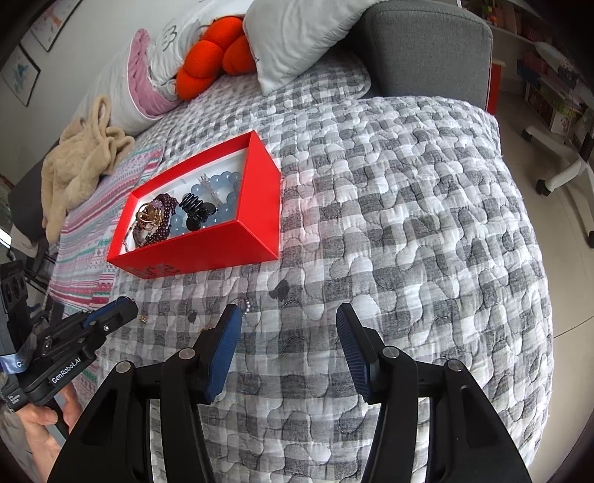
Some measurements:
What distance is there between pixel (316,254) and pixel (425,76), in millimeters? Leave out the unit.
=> 299
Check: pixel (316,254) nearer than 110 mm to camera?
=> no
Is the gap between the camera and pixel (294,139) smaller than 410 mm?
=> yes
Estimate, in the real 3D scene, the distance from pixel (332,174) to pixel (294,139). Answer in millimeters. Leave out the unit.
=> 79
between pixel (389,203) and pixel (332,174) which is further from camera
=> pixel (332,174)
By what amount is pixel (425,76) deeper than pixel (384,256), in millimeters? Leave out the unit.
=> 57
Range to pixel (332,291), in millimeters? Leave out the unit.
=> 150
